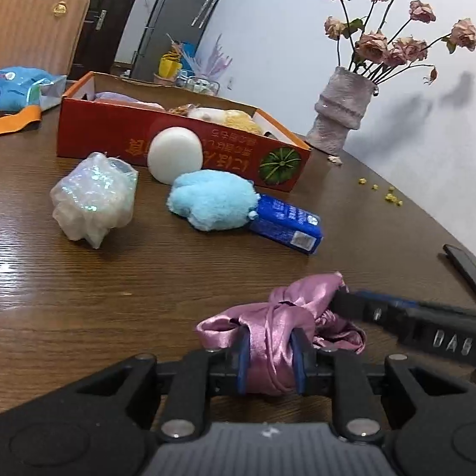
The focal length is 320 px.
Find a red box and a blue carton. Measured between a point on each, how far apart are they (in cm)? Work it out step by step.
Red box: at (227, 155), depth ≈ 37.9 cm
Blue carton: at (286, 226), depth ≈ 31.4 cm
Difference in the image plane ≈ 11.9 cm
Depth difference = 37.9 − 31.4 = 6.5 cm
Total distance = √(difference in the image plane² + depth difference²) = √(11.9² + 6.5²) = 13.6 cm
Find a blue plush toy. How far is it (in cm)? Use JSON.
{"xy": [212, 200], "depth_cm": 27.7}
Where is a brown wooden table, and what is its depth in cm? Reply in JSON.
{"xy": [19, 272], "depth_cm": 16.2}
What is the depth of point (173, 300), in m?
0.21
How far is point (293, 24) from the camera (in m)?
1.34
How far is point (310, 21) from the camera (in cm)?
122.2
